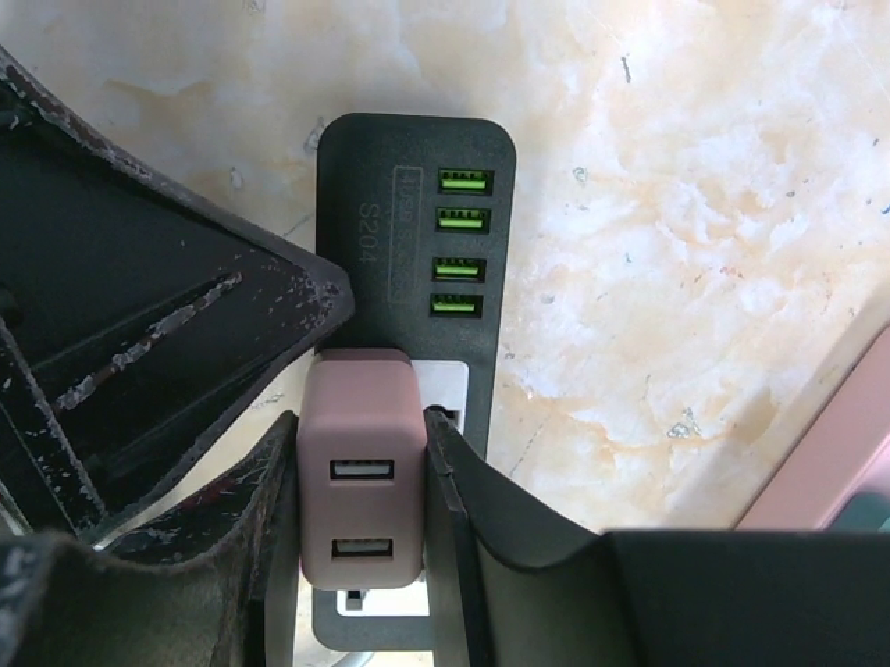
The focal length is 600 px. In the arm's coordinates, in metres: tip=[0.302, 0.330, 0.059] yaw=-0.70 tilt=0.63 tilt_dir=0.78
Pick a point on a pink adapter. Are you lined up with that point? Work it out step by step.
Pink adapter: pixel (886, 443)
Going straight down, the gripper lands at: (369, 420)
Offset right in the picture ≈ 0.159 m
Offset up in the picture ≈ -0.018 m
Picture right, in the arm's axes = (cos(yaw), sin(yaw)) = (cos(-0.70), sin(-0.70)) = (0.765, -0.644)
Picture up, in the arm's axes = (-sin(yaw), cos(yaw)) = (0.644, 0.765)
Move = offset right · picture right + offset up · picture up = 0.159 · (0.765, -0.644) + (-0.018) · (0.644, 0.765) = (0.110, -0.116) m
Goal = tip + move = (0.302, 0.330) + (0.110, -0.116) = (0.412, 0.214) m
Distance to move = √(0.110² + (-0.116)²) = 0.160 m
Lined up (within 0.02 m)? 0.160 ≥ 0.02, so no
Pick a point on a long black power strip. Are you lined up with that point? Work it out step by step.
Long black power strip: pixel (416, 170)
Going straight down, the gripper lands at: (369, 420)
Offset right in the picture ≈ 0.012 m
Offset up in the picture ≈ 0.061 m
Picture right, in the arm's axes = (cos(yaw), sin(yaw)) = (cos(-0.70), sin(-0.70)) = (0.765, -0.644)
Picture up, in the arm's axes = (-sin(yaw), cos(yaw)) = (0.644, 0.765)
Move = offset right · picture right + offset up · picture up = 0.012 · (0.765, -0.644) + 0.061 · (0.644, 0.765) = (0.048, 0.039) m
Goal = tip + move = (0.302, 0.330) + (0.048, 0.039) = (0.350, 0.369) m
Distance to move = √(0.048² + 0.039²) = 0.062 m
Lined up (within 0.02 m)? 0.062 ≥ 0.02, so no
